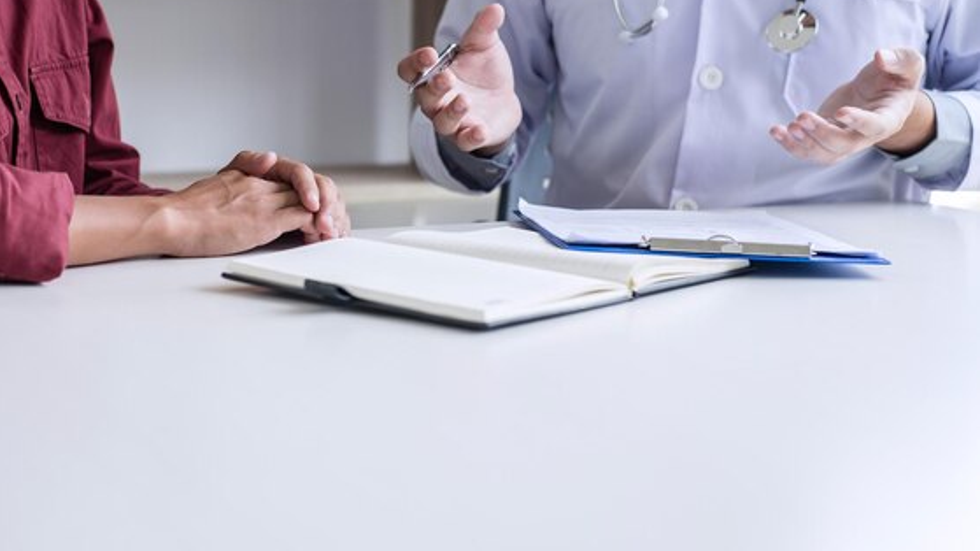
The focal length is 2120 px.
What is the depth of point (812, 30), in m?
1.89
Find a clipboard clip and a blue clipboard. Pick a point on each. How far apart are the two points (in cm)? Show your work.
Clipboard clip: at (728, 246), depth ~ 150.5 cm
Blue clipboard: at (717, 248), depth ~ 150.6 cm
Gap across the image ~ 0.7 cm
Depth gap = 150.6 - 150.5 = 0.1 cm
Distance = sqrt(gap across the image**2 + depth gap**2) = sqrt(0.7**2 + 0.1**2) = 0.7 cm
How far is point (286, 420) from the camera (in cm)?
115.1
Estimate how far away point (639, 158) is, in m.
1.98
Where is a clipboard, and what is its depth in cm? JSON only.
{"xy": [698, 246], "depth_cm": 150.6}
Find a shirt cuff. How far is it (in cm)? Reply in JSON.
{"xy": [25, 225], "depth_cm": 142.0}
